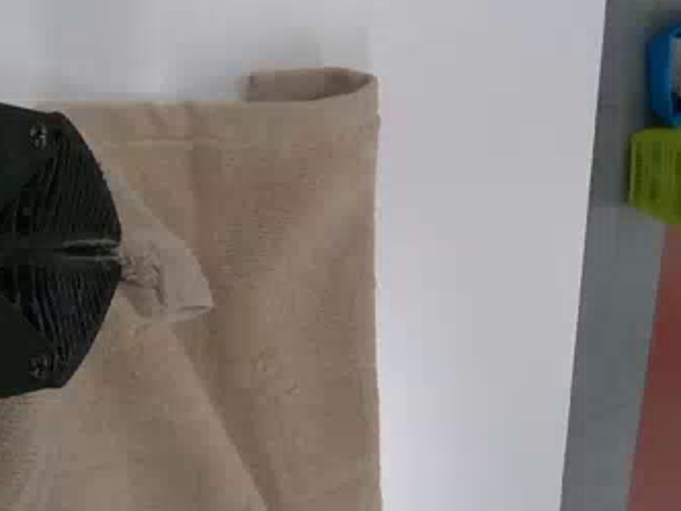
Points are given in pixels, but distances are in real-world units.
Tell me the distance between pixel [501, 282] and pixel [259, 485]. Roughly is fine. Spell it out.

one hundred eighty-four millimetres

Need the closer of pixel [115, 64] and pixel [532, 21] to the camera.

pixel [115, 64]

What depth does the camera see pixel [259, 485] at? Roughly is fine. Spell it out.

three hundred sixty-two millimetres

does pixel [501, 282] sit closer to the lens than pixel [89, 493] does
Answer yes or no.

no

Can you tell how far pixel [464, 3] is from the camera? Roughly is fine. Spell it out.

three hundred ninety-five millimetres

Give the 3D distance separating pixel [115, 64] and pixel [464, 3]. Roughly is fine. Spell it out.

one hundred eighty-two millimetres

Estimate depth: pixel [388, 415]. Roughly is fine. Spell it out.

four hundred twenty-eight millimetres

